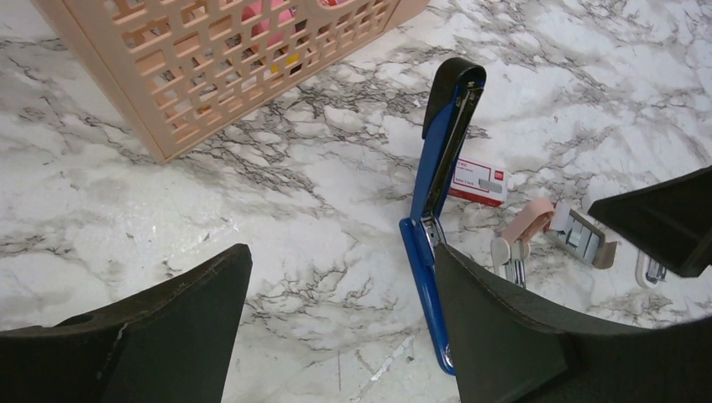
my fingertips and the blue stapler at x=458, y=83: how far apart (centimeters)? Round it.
14
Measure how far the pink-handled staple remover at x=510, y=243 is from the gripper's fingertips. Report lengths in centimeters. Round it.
25
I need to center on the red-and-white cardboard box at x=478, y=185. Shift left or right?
right
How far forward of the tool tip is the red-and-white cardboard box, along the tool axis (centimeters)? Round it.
17
